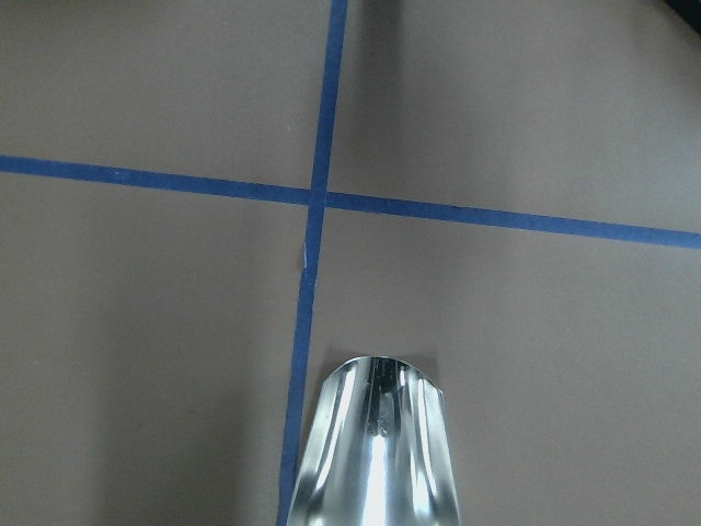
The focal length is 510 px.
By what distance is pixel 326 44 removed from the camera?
12.57 inches

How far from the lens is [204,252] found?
1.027 feet

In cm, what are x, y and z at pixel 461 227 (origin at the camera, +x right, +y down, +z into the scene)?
(7.0, -2.2, 32.2)

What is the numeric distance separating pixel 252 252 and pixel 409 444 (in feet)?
0.494

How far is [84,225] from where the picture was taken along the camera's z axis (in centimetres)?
30.9

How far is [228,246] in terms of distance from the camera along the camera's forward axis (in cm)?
31.4

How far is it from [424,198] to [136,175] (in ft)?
0.588

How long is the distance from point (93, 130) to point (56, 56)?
0.168 feet

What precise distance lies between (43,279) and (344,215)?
188 mm

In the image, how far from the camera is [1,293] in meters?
0.306

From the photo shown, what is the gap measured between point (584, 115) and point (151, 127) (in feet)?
0.901

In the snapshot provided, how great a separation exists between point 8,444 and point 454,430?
273 millimetres

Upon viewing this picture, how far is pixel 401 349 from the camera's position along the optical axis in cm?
31.9

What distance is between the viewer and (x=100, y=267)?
0.310 m

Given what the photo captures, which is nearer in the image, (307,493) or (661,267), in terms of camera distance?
(307,493)

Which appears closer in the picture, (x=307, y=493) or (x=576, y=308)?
(x=307, y=493)

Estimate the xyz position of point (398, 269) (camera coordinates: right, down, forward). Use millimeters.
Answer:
(29, 5, 319)

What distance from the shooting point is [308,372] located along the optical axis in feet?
1.034

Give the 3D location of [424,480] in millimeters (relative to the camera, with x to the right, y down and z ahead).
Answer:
(43, 131, 303)

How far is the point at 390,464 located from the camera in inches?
11.90
